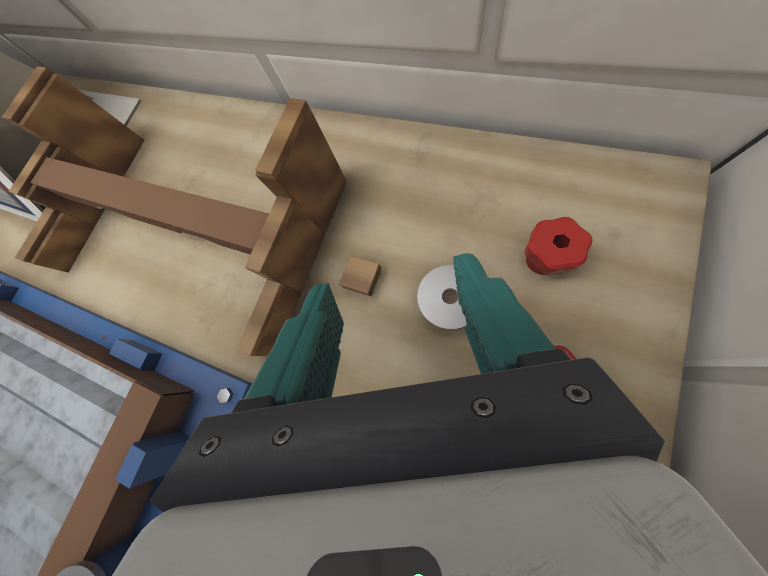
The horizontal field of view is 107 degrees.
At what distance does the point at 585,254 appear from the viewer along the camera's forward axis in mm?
189

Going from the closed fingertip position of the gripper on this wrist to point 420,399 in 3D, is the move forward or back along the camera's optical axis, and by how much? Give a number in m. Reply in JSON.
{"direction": "back", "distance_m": 0.091}

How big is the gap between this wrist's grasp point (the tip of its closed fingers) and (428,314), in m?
0.072

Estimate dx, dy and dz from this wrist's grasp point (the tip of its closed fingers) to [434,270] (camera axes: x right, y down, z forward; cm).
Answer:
(3.4, -1.6, 7.2)

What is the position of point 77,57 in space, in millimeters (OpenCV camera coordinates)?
(-424, -319, 394)

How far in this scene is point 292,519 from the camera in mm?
47

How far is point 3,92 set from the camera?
0.322m

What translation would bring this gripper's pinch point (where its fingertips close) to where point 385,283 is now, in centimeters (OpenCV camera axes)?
(-0.4, -0.6, 9.5)

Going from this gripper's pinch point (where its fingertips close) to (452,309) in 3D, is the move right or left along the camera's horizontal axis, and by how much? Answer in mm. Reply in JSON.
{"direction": "right", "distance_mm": 46}

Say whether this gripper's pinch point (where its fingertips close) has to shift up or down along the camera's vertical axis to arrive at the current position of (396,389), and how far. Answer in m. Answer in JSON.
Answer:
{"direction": "down", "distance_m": 0.021}

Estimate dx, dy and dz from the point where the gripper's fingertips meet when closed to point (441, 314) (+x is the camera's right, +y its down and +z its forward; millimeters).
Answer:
(38, 18, 62)

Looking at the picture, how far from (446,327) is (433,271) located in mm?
45

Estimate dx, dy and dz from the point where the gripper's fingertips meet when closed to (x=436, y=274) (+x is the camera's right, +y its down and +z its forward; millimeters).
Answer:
(36, -13, 71)

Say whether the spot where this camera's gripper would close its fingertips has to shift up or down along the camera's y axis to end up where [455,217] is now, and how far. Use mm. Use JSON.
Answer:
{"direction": "up", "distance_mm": 64}

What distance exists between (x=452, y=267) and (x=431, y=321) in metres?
0.046

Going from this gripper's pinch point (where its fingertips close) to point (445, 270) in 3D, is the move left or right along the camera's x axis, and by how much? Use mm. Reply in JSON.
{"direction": "right", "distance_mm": 43}

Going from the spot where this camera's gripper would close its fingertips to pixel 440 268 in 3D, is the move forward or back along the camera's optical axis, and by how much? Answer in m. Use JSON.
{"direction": "forward", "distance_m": 0.071}

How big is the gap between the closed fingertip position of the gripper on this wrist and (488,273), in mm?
114

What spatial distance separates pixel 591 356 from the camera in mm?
205

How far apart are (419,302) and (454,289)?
0.029m
